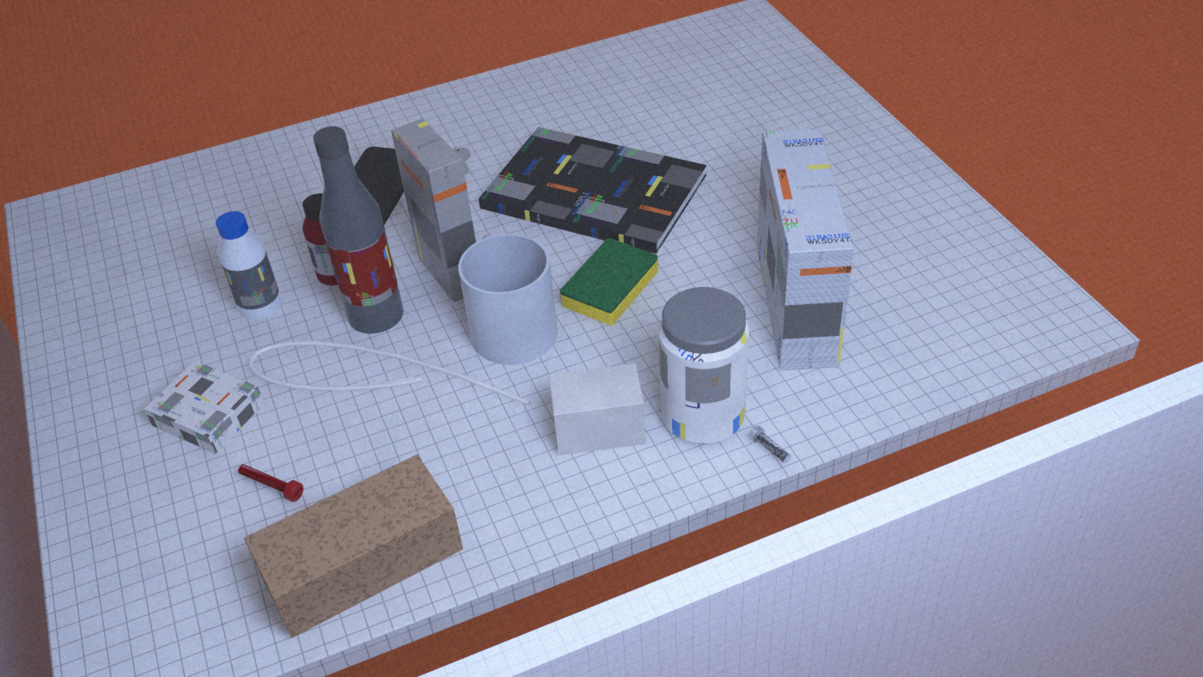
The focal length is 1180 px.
Looking at this photo, what's the depth of the bottle @ (356, 240), in millimeters? -> 1158 millimeters
Let me know whether the box @ (204, 406) is farther from the camera than 2600 millimeters. -> No
Along the viewing direction, how far away is the spot at pixel (369, 397), in millimeters? -> 1182 millimeters
